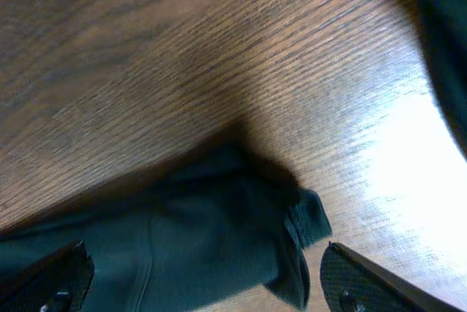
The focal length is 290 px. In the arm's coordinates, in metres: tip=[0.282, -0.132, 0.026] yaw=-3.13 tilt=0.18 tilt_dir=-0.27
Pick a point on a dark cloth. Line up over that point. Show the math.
Dark cloth: pixel (204, 237)
Spot straight below the gripper: (218, 204)
Error right in the image ≈ -0.006 m
Error up in the image ≈ -0.018 m
Image right, in the arm's axes = (cos(yaw), sin(yaw)) = (cos(-3.13), sin(-3.13)) = (-1.000, -0.012)
Image up, in the arm's axes = (-sin(yaw), cos(yaw)) = (0.012, -1.000)
Move = error right * image right + error up * image up = -0.006 * (-1.000, -0.012) + (-0.018) * (0.012, -1.000) = (0.006, 0.018) m
Target = tip + move = (0.282, -0.132) + (0.006, 0.018) = (0.288, -0.114) m
Length of the move = sqrt(0.006^2 + 0.018^2) = 0.019 m
Lined up before moving (within 0.02 m)? 0.019 < 0.02, so yes
